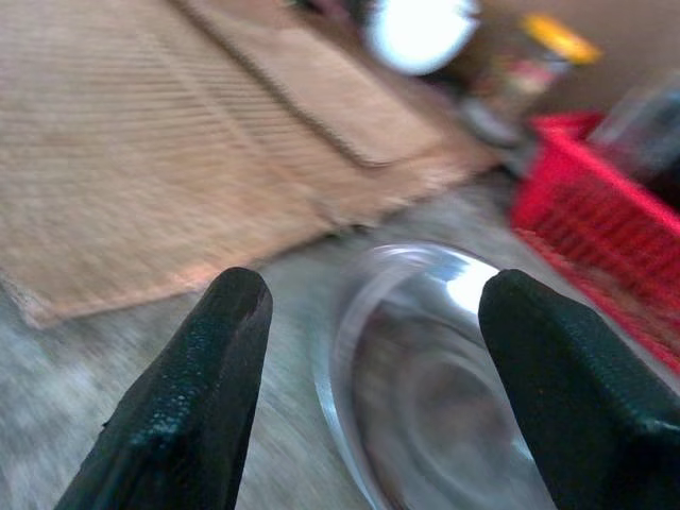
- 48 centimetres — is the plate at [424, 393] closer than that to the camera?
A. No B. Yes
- B. Yes
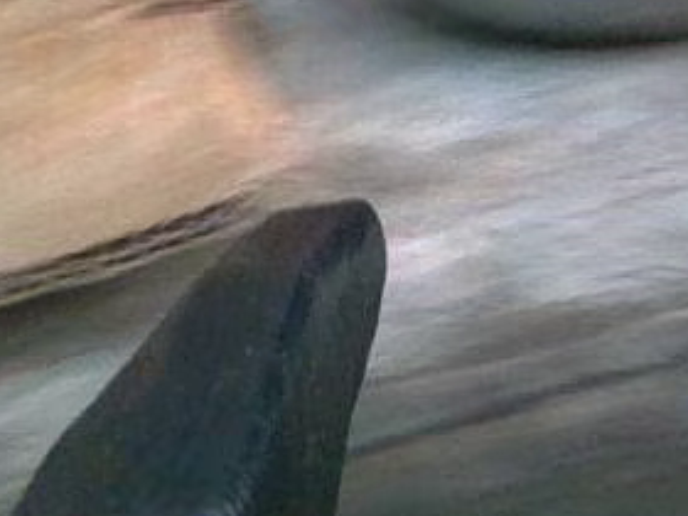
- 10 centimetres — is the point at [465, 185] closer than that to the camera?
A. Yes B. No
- B. No
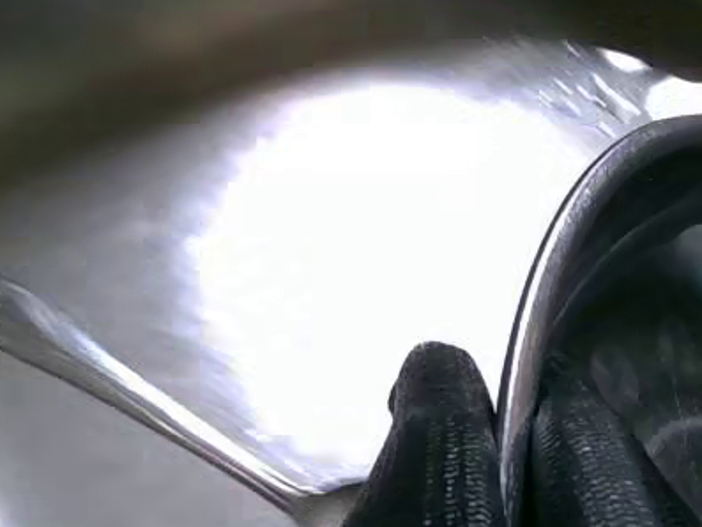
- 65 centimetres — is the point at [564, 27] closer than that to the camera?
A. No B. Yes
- B. Yes
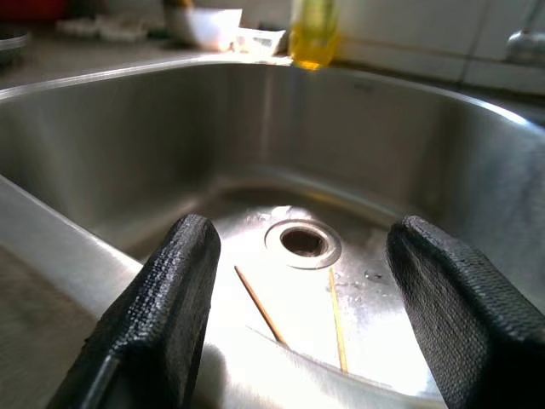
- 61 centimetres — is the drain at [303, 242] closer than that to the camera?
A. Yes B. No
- A. Yes
